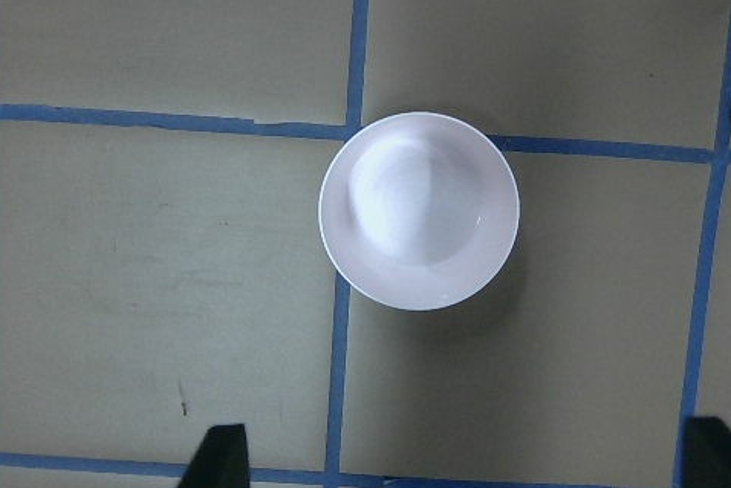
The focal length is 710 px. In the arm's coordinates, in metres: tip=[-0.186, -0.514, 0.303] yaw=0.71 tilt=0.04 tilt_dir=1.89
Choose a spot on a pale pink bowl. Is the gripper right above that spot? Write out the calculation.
Pale pink bowl: pixel (419, 210)
Going straight down, the gripper lands at: (420, 234)
Error right in the picture ~ -0.001 m
Error up in the picture ~ 0.016 m
Picture right, in the arm's axes = (cos(yaw), sin(yaw)) = (cos(0.71), sin(0.71)) = (0.758, 0.652)
Picture up, in the arm's axes = (-sin(yaw), cos(yaw)) = (-0.652, 0.758)
Move = error right * picture right + error up * picture up = -0.001 * (0.758, 0.652) + 0.016 * (-0.652, 0.758) = (-0.011, 0.011) m
Target = tip + move = (-0.186, -0.514) + (-0.011, 0.011) = (-0.197, -0.503) m
Length of the move = sqrt((-0.011)**2 + 0.011**2) = 0.016 m
Lined up (within 0.02 m)? 0.016 < 0.02, so yes
